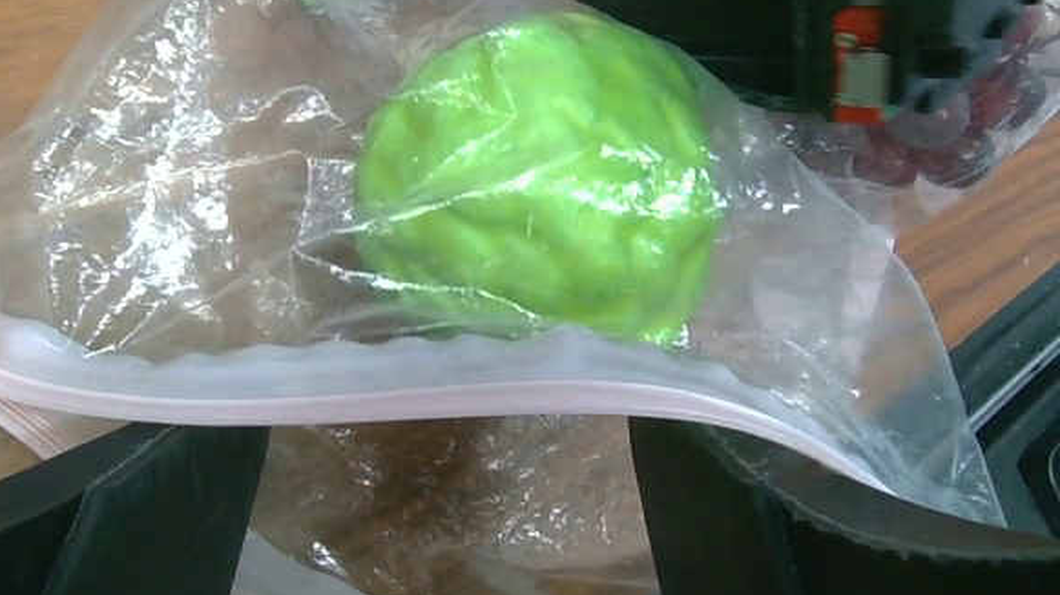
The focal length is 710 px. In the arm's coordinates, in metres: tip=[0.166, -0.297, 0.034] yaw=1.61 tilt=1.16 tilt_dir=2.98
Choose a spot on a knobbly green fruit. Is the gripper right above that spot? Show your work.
Knobbly green fruit: pixel (535, 187)
Spot straight below the gripper: (448, 391)
Error right in the picture: about -0.003 m
Error up in the picture: about 0.030 m
Picture right, in the arm's axes = (cos(yaw), sin(yaw)) = (cos(1.61), sin(1.61)) = (-0.039, 0.999)
Picture up, in the arm's axes = (-sin(yaw), cos(yaw)) = (-0.999, -0.039)
Move = error right * picture right + error up * picture up = -0.003 * (-0.039, 0.999) + 0.030 * (-0.999, -0.039) = (-0.030, -0.004) m
Goal = tip + move = (0.166, -0.297) + (-0.030, -0.004) = (0.136, -0.301) m
Length of the move = sqrt((-0.030)^2 + (-0.004)^2) = 0.030 m
Lined up (within 0.02 m)? 0.030 >= 0.02, so no
